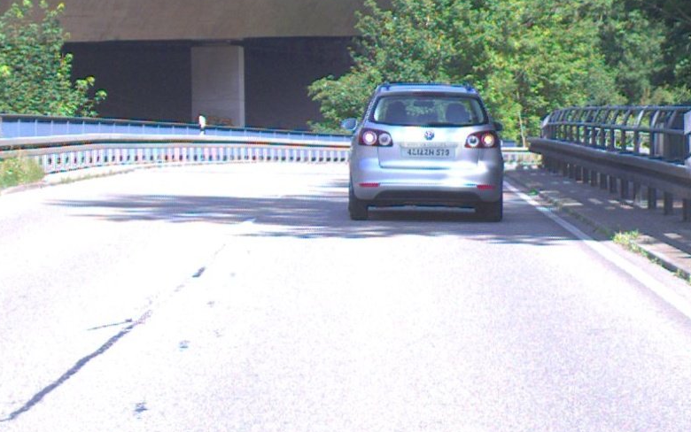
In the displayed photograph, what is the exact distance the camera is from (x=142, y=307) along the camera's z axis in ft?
67.4

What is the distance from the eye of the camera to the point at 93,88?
72515 mm

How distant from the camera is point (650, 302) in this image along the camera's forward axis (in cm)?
2109

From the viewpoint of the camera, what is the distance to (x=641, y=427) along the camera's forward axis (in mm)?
13592

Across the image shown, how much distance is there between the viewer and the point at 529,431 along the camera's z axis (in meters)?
13.4

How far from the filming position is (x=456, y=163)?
3295 cm

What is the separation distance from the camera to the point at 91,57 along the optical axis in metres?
72.5

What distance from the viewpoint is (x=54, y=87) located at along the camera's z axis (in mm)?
68452

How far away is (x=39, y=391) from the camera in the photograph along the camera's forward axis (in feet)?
48.9
